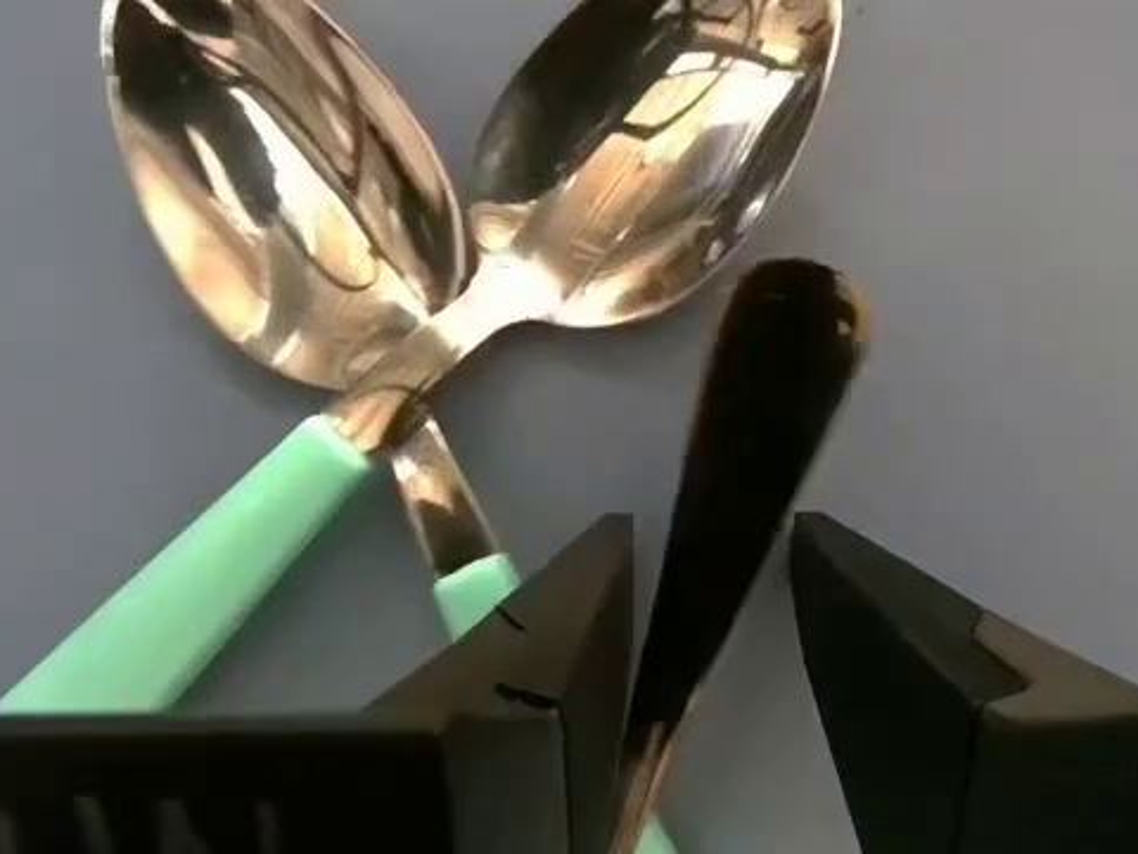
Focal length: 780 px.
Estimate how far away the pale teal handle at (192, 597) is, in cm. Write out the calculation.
True span ~ 1.5 cm
Endpoints: (156, 558), (228, 637)
Span in pixels = sqrt((228 - 156)**2 + (637 - 558)**2) = 107 px
Distance from the camera = focal length * true span / span in pixels = 780 * 1.5 / 107 = 10.9 cm
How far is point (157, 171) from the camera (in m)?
0.10
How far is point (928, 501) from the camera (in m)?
0.11
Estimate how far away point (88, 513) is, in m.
0.12
